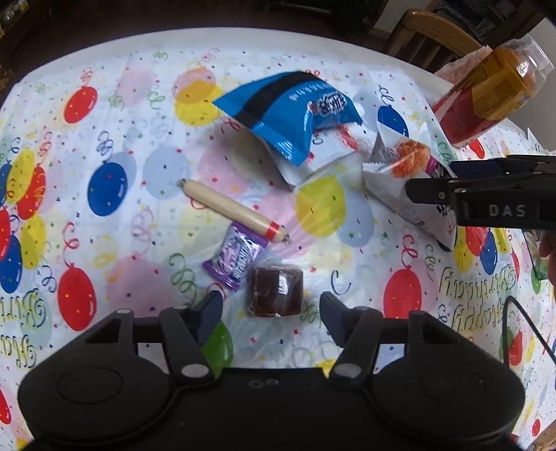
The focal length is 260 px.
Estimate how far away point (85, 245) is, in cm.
15.9
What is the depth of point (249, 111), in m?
0.144
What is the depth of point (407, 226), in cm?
21.2
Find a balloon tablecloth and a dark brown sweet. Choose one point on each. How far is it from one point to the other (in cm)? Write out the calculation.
Balloon tablecloth: pixel (115, 138), depth ~ 18.0 cm
Dark brown sweet: pixel (276, 291), depth ~ 16.0 cm
Gap across the image ~ 18.0 cm
Depth gap = 18.0 - 16.0 = 2.0 cm
Total distance = sqrt(gap across the image**2 + depth gap**2) = sqrt(18.0**2 + 2.0**2) = 18.1 cm
